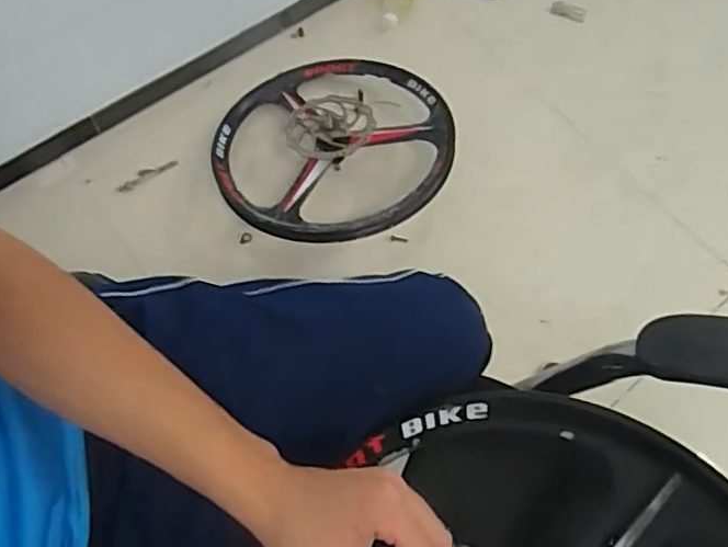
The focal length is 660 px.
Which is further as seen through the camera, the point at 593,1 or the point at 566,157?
the point at 593,1

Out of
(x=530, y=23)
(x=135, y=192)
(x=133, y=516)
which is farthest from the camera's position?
(x=530, y=23)

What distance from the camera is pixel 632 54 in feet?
4.388

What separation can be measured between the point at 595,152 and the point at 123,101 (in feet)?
2.867

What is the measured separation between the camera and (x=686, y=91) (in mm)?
1320

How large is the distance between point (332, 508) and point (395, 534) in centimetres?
3.9

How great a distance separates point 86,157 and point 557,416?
3.164ft

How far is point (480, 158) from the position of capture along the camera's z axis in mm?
1234

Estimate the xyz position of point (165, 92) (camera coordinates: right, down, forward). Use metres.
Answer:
(-0.361, -0.329, 1.198)

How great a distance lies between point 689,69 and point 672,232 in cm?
46.1

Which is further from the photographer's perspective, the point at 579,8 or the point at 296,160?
the point at 579,8

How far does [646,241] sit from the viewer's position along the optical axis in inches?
43.21

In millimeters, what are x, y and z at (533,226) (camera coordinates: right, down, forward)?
(294, -82, 1151)

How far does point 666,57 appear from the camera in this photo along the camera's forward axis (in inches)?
53.30

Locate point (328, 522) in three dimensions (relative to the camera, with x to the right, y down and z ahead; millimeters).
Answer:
(-21, 145, 385)

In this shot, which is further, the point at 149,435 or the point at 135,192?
the point at 135,192

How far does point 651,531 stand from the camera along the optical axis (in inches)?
17.91

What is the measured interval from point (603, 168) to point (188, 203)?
0.768 metres

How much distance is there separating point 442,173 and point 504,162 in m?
0.206

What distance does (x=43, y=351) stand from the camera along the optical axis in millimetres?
376

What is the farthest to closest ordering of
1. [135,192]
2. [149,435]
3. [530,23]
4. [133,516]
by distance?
[530,23]
[135,192]
[133,516]
[149,435]

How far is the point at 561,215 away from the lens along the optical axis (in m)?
1.163

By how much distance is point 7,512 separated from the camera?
415 mm
